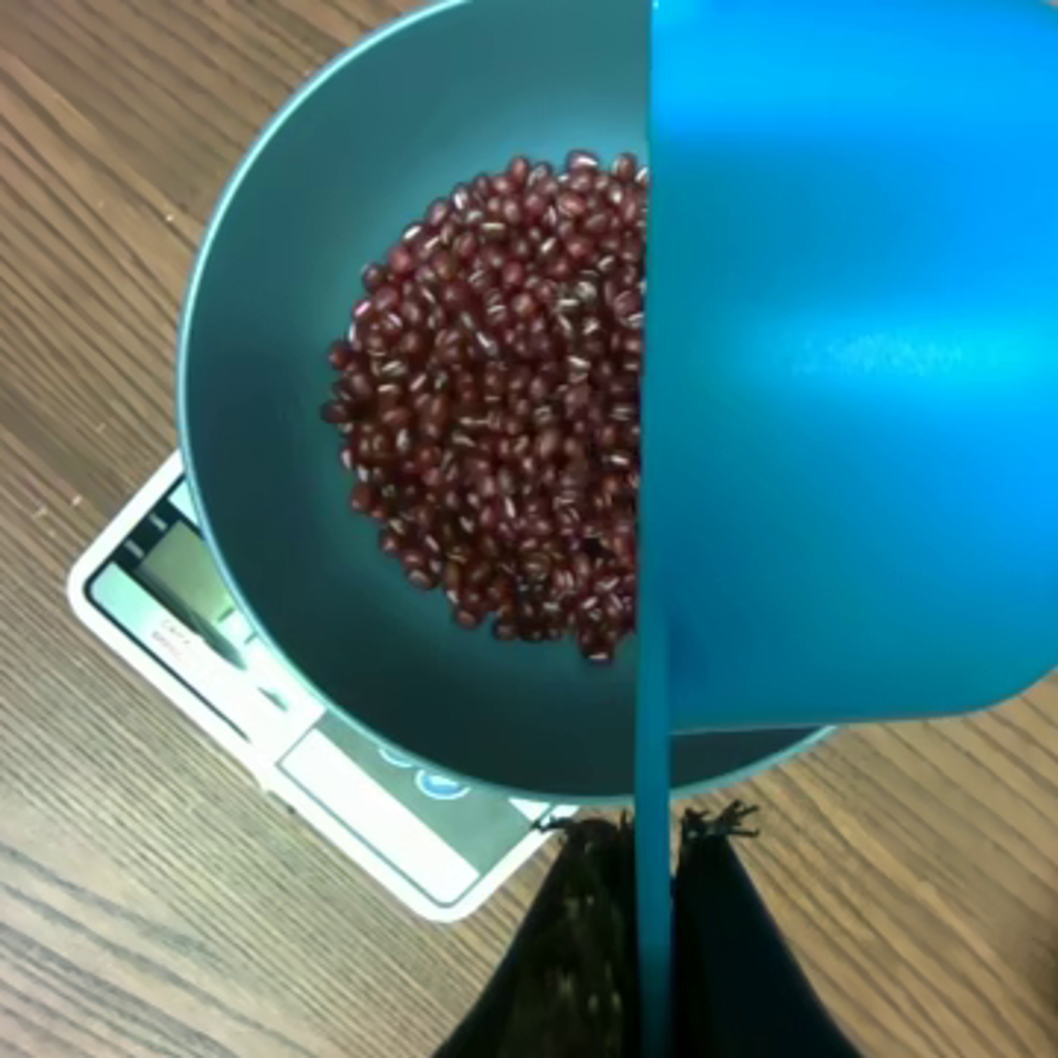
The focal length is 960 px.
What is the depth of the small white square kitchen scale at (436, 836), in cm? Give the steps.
Actual size: about 15.2 cm
Edge pixels: (110, 523), (506, 878)
Size in pixels = sqrt((506 - 110)^2 + (878 - 523)^2) = 532 px
Distance = focal length * actual size / size in pixels = 960 * 15.2 / 532 = 27.4 cm
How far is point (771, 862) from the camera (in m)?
0.306
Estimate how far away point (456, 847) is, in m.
0.279
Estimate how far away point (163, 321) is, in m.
0.279
